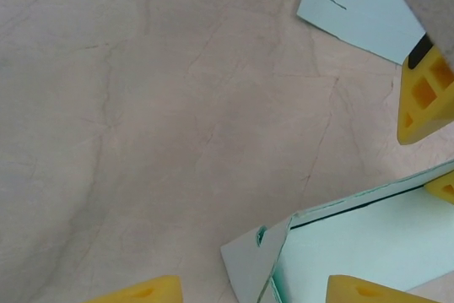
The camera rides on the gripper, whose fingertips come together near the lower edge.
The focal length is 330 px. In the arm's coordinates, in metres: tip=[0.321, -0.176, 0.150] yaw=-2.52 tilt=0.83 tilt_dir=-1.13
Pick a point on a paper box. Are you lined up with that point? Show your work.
Paper box: at (392, 235)
Spot straight below the gripper: (215, 293)
Offset right in the image ≈ 0.065 m
Offset up in the image ≈ 0.022 m
Image right, in the arm's axes = (cos(yaw), sin(yaw)) = (cos(-2.52), sin(-2.52)) = (-0.813, -0.582)
Image up, in the arm's axes = (-sin(yaw), cos(yaw)) = (0.582, -0.813)
Move = offset right · image right + offset up · image up = 0.065 · (-0.813, -0.582) + 0.022 · (0.582, -0.813) = (-0.040, -0.056) m
Goal = tip + move = (0.321, -0.176) + (-0.040, -0.056) = (0.281, -0.232) m
Distance to move = √((-0.040)² + (-0.056)²) = 0.069 m
Lined up (within 0.02 m)? 0.069 ≥ 0.02, so no
